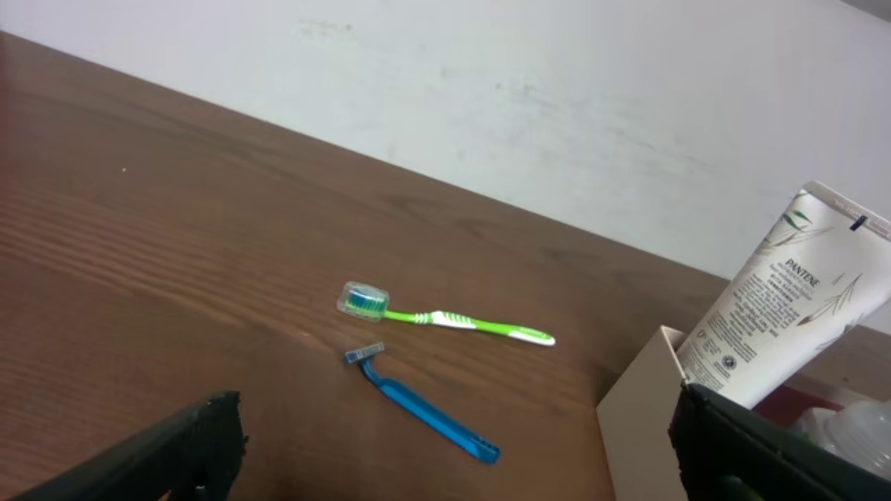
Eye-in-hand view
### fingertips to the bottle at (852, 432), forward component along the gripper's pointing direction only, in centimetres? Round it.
11 centimetres in the pointing direction.

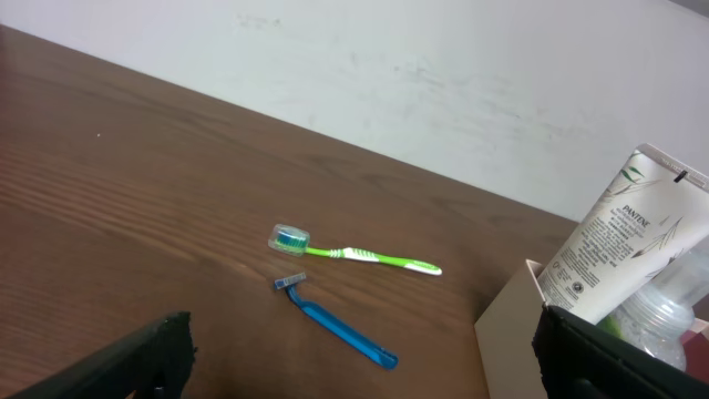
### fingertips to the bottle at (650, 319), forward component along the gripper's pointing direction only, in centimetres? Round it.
11 centimetres in the pointing direction.

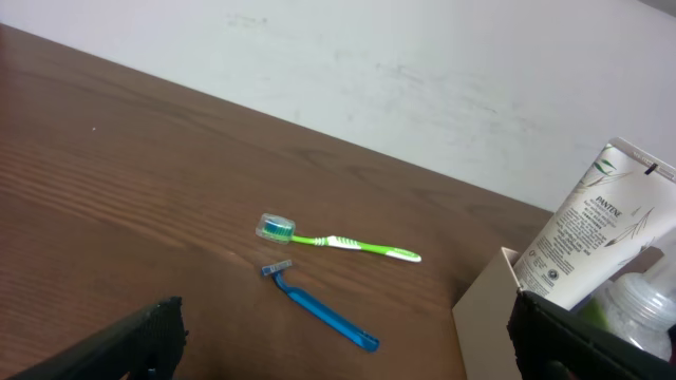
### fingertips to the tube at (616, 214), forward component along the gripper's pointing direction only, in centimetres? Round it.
13 centimetres in the pointing direction.

